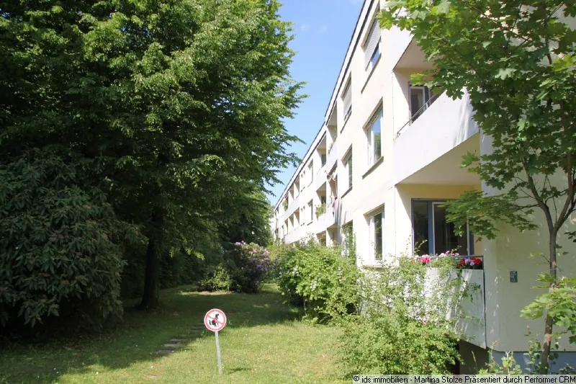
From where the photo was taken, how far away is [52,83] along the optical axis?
36.8 ft

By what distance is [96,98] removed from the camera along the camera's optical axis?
1052cm

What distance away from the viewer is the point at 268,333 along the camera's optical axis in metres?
11.6

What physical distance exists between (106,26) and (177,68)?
1.95 metres

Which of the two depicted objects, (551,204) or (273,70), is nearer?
(551,204)

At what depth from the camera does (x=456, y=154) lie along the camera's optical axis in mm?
7137

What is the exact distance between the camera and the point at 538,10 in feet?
13.2

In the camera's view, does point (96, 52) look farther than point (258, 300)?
No

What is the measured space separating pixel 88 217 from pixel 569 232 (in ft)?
28.8

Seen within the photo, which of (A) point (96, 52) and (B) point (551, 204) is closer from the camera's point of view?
(B) point (551, 204)

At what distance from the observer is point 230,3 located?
12703 millimetres

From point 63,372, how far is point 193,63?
24.4ft

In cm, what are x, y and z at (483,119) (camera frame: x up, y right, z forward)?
(71, 190, 430)

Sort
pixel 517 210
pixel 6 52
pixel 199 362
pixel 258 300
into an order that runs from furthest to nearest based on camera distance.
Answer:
1. pixel 258 300
2. pixel 6 52
3. pixel 199 362
4. pixel 517 210

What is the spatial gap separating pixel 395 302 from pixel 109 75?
9.70m

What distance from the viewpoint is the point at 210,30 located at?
11.5 m

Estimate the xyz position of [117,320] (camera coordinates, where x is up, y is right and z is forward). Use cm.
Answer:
(-352, -467, 1205)

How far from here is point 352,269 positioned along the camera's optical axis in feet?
31.4

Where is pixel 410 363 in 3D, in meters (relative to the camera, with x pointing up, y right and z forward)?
(-2.25, 1.61, 5.80)

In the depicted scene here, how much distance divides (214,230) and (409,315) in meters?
14.3

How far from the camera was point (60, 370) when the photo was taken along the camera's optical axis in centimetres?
764

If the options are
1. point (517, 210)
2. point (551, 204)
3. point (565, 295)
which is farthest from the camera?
point (551, 204)

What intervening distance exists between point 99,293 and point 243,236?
86.1 feet
